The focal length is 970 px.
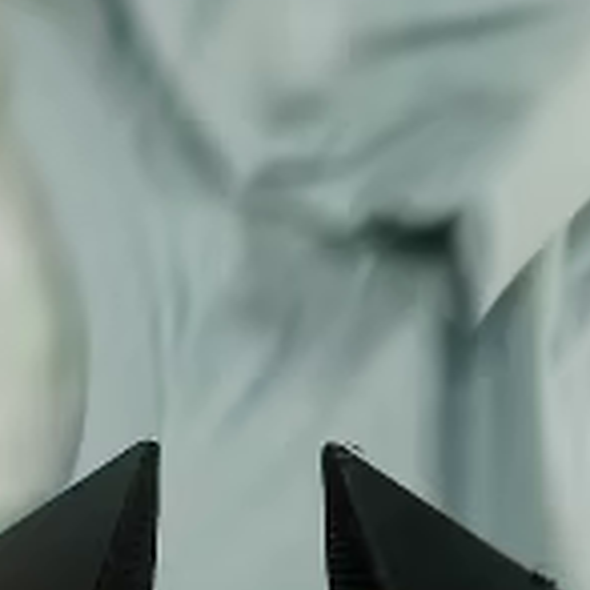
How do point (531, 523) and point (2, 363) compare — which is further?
point (531, 523)

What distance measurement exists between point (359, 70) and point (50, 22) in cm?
10.5

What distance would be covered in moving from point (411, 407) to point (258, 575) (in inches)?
3.24

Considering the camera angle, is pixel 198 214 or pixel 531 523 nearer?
pixel 198 214

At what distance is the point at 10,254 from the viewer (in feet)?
0.90

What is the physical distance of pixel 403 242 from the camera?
0.34 m

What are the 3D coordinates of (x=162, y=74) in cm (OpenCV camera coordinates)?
(-4.0, -6.7, 29.2)

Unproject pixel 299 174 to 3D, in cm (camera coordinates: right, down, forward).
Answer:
(0.1, -4.0, 31.9)

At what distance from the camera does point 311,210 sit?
1.060 ft

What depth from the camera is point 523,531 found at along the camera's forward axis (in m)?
0.40

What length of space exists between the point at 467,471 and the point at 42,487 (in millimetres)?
168

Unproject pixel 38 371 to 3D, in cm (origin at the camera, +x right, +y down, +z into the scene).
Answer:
(-7.6, 2.3, 28.3)

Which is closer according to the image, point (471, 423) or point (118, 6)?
point (118, 6)

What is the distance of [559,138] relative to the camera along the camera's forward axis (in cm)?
37.3

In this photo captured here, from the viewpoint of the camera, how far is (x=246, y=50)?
0.30 meters

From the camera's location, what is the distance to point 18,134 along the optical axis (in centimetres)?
27.2

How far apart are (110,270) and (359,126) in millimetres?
100

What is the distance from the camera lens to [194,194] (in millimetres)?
301

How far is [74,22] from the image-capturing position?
0.910 feet

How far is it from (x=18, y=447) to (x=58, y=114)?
99mm

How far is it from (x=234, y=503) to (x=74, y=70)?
0.492ft
